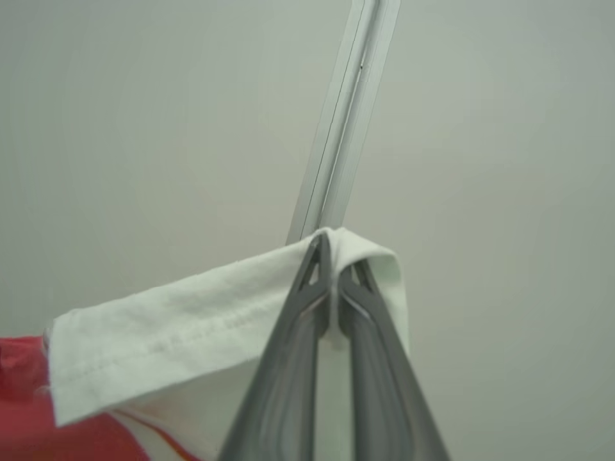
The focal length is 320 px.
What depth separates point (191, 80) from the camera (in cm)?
53.6

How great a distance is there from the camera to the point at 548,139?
42.2cm

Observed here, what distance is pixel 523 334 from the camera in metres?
0.390

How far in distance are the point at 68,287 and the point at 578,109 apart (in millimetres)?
829

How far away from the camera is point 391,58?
1.601ft

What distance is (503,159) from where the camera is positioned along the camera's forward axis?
43.0cm

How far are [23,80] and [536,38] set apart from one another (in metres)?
0.882

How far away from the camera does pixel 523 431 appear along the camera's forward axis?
36.8cm

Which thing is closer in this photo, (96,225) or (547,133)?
(547,133)

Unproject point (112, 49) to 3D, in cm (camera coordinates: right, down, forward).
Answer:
(-34.1, -31.8, 56.3)

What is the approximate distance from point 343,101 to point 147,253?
39.0cm

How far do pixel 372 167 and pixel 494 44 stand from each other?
0.928ft

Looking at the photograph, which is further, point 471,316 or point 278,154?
point 278,154

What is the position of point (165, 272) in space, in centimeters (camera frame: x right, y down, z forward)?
(-21.4, 6.3, 49.3)

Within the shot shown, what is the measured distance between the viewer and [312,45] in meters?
0.517

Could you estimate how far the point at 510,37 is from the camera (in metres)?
0.456

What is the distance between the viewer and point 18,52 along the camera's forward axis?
0.586 m

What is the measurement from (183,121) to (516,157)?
525 millimetres

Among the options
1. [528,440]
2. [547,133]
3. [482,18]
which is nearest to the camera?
[528,440]

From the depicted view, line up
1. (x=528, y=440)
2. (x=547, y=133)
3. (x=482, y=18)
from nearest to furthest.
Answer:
(x=528, y=440) < (x=547, y=133) < (x=482, y=18)

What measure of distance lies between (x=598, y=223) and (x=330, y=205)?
38.6 cm

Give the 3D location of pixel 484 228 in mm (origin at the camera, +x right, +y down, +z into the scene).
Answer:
(253, -3, 421)
